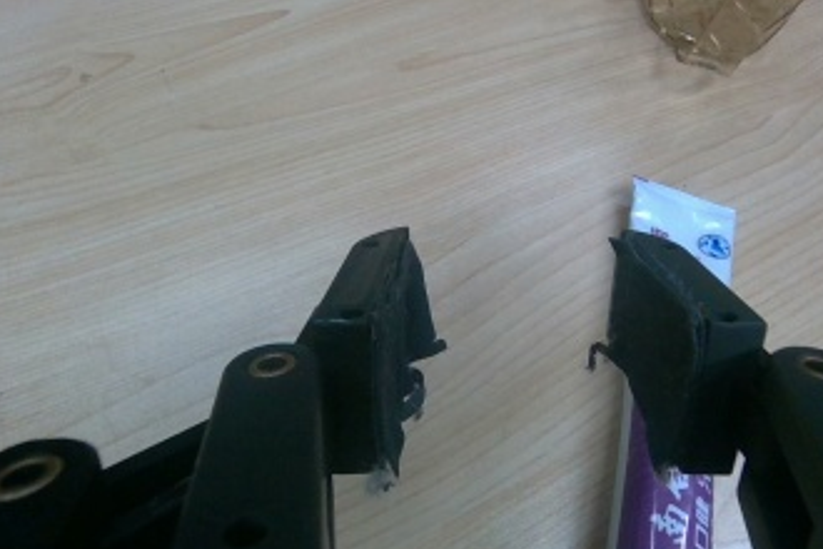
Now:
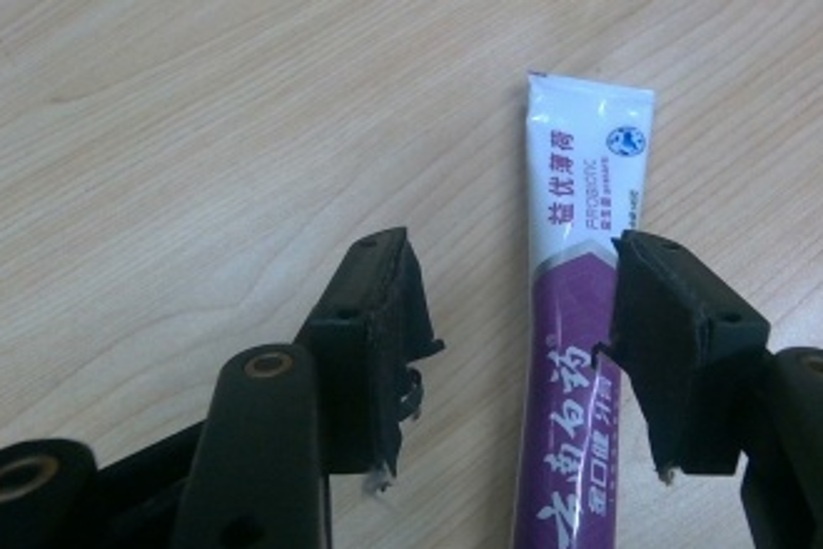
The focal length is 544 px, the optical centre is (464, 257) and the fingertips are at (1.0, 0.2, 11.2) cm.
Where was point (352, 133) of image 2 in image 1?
[470, 200]
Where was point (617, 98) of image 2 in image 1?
[705, 210]
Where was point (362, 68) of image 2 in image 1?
[483, 149]
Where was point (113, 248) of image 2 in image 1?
[231, 263]
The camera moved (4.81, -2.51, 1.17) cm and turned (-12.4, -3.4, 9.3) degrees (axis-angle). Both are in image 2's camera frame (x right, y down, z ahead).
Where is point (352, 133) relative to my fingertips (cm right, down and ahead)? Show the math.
Match in image 1: (470, 200)
Lens distortion: small
Corrected for the turn = (470, 200) rotated by (12.4, 3.4, -9.3) degrees = (484, 74)
Parallax in x = 484 - 352 = 132 px
Pixels from centre = 484 - 464 = 20 px
Depth = (focal length * move right - pixels from centre * move ahead) / parallax = (544 * 4.81 - 20 * 1.17) / 132 = (2616.64 - 23.4) / 132 = 2593.24 / 132 = 19.6 cm
Right of the camera = (x - centre x) * depth / focal length = (352 - 464) * 19.6 / 544 = -4.0 cm
Down from the camera = (y - centre y) * depth / focal length = (133 - 257) * 19.6 / 544 = -4.5 cm
Offset = (right, down, depth) - fingertips = (-4.0, -4.5, 19.6) - (1.0, 0.2, 11.2) = (-5.0, -4.7, 8.4) cm
Would closing now pinch that exact spot? no
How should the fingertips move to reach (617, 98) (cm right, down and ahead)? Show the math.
Match in image 1: (705, 210)
Lens distortion: small
Corrected for the turn = (705, 210) rotated by (12.4, 3.4, -9.3) degrees = (737, 39)
Parallax in x = 737 - 617 = 120 px
Pixels from centre = 737 - 464 = 273 px
Depth = (focal length * move right - pixels from centre * move ahead) / parallax = (544 * 4.81 - 273 * 1.17) / 120 = (2616.64 - 319.41) / 120 = 2297.23 / 120 = 19.1 cm
Right of the camera = (x - centre x) * depth / focal length = (617 - 464) * 19.1 / 544 = 5.4 cm
Down from the camera = (y - centre y) * depth / focal length = (98 - 257) * 19.1 / 544 = -5.6 cm
Offset = (right, down, depth) - fingertips = (5.4, -5.6, 19.1) - (1.0, 0.2, 11.2) = (4.4, -5.8, 7.9) cm
Would closing now pinch that exact spot? no
